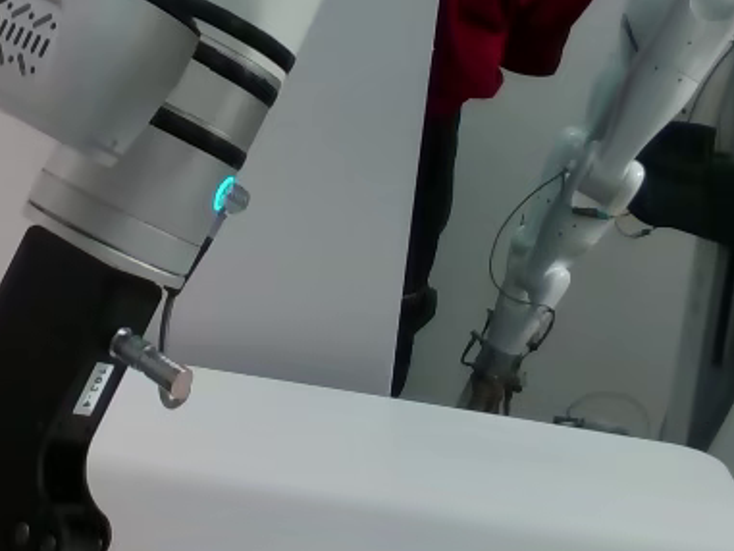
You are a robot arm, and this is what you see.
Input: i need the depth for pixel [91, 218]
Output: around 0.33 m
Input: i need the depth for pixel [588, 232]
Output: around 1.95 m
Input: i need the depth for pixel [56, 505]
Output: around 0.33 m
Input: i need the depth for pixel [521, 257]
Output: around 2.02 m
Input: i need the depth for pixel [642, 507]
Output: around 0.64 m
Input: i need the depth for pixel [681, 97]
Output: around 1.82 m
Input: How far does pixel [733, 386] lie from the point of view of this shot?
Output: around 2.07 m
